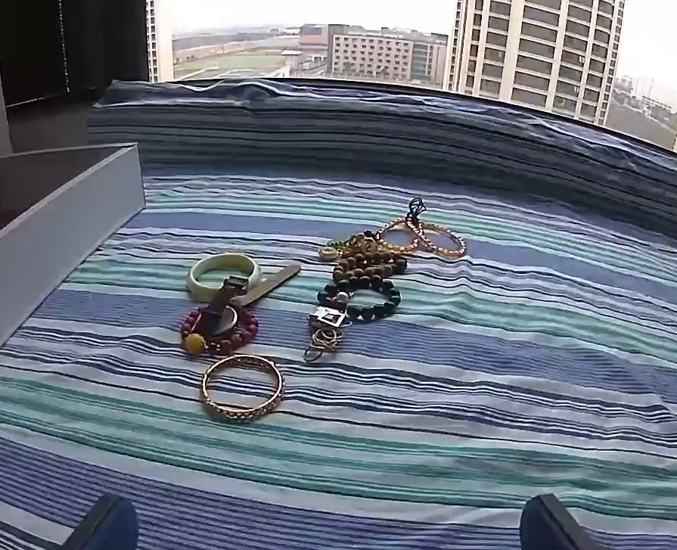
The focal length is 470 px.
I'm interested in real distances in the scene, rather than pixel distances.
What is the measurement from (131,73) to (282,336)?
0.807 m

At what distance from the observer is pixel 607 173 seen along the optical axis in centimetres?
73.9

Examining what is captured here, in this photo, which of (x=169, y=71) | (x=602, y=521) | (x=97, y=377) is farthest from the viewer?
(x=169, y=71)

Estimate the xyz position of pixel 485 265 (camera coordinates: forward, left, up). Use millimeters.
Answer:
(556, -180, 15)

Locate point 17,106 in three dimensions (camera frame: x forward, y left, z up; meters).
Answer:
(0.881, 0.759, 0.448)

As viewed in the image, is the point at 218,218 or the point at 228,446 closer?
the point at 228,446

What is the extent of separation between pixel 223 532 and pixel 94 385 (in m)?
0.178

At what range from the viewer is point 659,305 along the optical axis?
530mm

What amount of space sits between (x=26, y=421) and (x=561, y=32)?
1066 millimetres

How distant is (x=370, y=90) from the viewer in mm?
833

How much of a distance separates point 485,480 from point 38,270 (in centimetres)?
47.1

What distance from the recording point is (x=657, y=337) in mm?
466

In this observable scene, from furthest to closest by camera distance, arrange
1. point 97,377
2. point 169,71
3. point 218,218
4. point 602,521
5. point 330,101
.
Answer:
point 169,71, point 330,101, point 218,218, point 97,377, point 602,521

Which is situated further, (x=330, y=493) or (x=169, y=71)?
(x=169, y=71)

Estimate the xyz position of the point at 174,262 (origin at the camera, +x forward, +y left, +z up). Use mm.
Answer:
(514, 188, 19)

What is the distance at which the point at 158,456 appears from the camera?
0.302 metres

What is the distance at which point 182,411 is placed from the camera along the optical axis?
338 mm

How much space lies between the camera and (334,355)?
1.331 ft

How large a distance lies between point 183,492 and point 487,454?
22.7 centimetres

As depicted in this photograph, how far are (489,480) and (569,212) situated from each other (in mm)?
589

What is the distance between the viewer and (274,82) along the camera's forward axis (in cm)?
84.4

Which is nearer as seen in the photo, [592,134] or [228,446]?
[228,446]

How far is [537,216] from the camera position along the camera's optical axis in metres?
0.706
